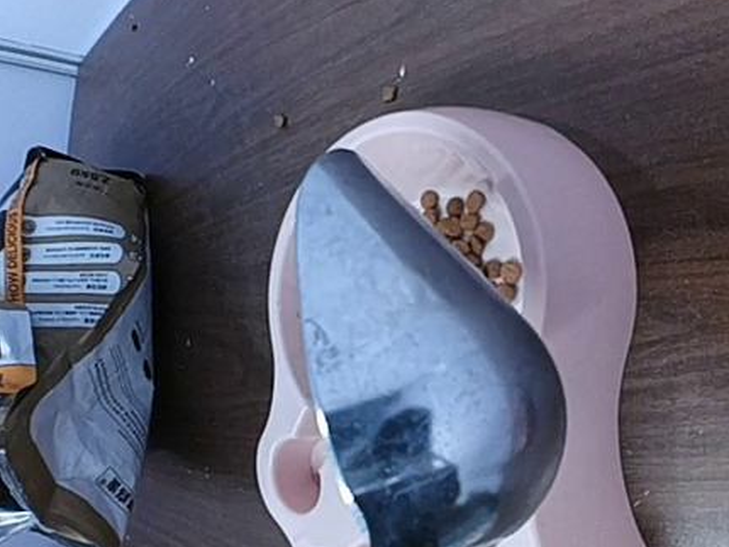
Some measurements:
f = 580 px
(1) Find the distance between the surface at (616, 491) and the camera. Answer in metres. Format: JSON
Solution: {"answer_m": 0.182}
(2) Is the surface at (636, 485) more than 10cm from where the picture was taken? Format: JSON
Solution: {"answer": true}
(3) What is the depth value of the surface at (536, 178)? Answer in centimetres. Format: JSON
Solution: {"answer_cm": 18.0}
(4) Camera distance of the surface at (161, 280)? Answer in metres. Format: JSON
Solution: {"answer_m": 0.453}
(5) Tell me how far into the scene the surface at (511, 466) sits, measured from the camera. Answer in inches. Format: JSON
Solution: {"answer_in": 3.2}
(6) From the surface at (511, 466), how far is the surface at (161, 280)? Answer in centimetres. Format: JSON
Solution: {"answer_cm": 41.8}
